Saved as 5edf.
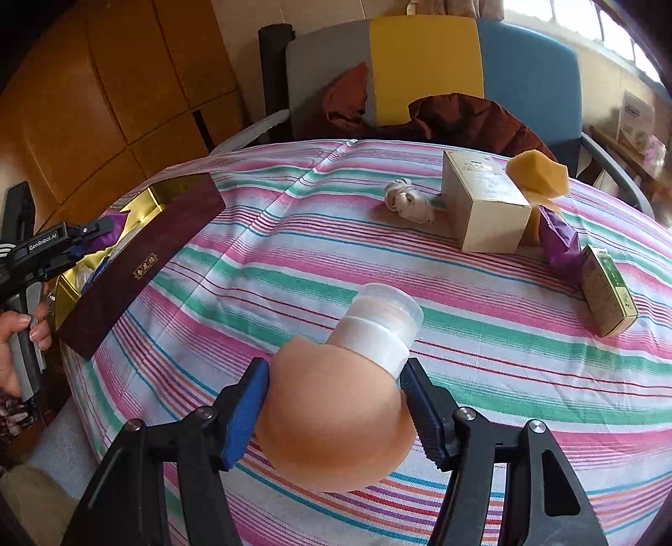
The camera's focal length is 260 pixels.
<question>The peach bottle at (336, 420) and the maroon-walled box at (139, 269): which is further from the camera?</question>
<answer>The maroon-walled box</answer>
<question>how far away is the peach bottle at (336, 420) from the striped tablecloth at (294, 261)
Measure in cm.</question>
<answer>Around 14.4 cm</answer>
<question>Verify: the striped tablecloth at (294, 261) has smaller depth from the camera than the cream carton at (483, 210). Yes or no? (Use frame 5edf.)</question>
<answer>No</answer>
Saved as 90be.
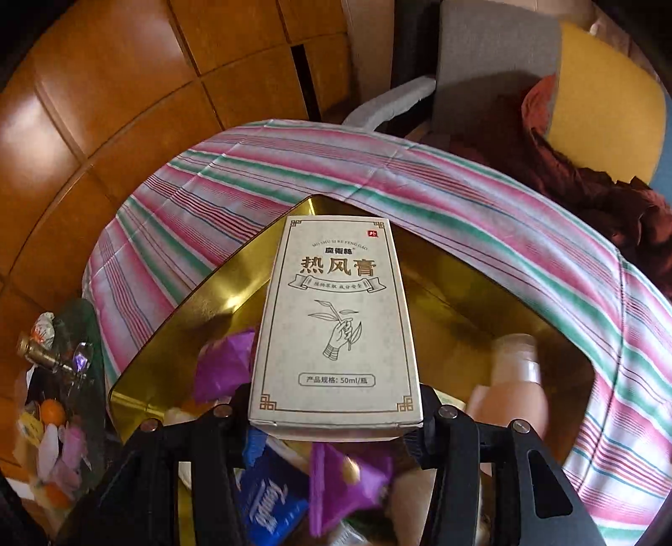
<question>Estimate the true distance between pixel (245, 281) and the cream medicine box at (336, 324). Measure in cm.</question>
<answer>Around 15.8 cm</answer>
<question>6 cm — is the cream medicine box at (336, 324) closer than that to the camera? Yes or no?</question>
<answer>No</answer>
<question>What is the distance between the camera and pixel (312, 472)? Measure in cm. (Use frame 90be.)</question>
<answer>Around 11.1 cm</answer>
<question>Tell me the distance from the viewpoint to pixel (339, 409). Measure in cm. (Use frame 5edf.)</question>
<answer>Around 8.7 cm</answer>
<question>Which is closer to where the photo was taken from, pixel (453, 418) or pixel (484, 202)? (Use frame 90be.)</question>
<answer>Pixel (453, 418)</answer>
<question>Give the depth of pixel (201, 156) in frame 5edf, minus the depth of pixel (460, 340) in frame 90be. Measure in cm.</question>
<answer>87.4 cm</answer>
